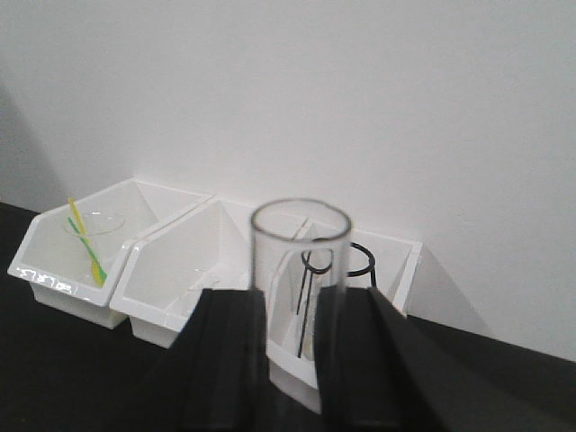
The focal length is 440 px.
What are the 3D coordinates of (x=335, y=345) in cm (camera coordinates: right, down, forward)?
(1.0, 3.1, 9.6)

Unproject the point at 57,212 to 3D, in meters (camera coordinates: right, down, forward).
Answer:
(-0.311, 0.014, 0.603)

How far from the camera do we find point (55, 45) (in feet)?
2.360

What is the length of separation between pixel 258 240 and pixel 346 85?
1.588 ft

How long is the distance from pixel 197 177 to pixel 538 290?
497 millimetres

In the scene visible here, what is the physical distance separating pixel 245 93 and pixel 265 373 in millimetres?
554

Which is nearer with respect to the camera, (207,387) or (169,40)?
(207,387)

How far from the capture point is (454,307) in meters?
0.610

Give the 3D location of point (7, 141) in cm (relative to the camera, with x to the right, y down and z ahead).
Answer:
(-52.1, -11.3, 83.3)

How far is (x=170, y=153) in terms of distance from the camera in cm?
70.4

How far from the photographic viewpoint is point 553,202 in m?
0.523

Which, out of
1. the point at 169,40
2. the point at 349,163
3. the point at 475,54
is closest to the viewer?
the point at 475,54

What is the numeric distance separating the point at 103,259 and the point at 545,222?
58.0 centimetres

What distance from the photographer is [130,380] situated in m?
0.488

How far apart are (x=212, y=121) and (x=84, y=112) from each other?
0.245 metres

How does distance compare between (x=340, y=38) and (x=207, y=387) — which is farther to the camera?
(x=340, y=38)

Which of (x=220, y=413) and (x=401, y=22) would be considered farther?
(x=401, y=22)

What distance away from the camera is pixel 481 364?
0.552 metres

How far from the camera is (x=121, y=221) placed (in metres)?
0.688

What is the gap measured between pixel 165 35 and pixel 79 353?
0.435 m

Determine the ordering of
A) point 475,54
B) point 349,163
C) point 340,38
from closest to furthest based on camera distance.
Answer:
point 475,54 < point 340,38 < point 349,163

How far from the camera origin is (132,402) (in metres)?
0.074

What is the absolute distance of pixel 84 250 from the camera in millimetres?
633
